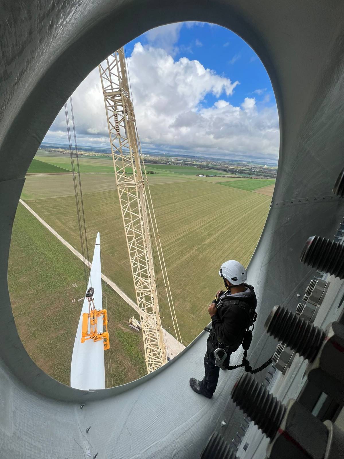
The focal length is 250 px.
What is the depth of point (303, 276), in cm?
311.9
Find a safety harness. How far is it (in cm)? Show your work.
Position in the image: (245, 342)
Opposite edges: (226, 292), (246, 371)
Apparent span = sqrt((246 - 226)^2 + (371 - 292)^2) = 81 px
Real span: about 92.6 cm
Distance from the camera = focal length * real span / apparent span = 250 * 92.6 / 81 = 285.8 cm
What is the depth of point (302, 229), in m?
3.238
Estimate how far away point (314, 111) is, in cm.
297.4
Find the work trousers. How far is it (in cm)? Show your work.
Position in the image: (211, 369)
Opposite edges: (208, 338), (208, 394)
Apparent span = 394 - 338 = 56 px
Real span: about 68.4 cm
Distance from the camera = focal length * real span / apparent span = 250 * 68.4 / 56 = 305.4 cm
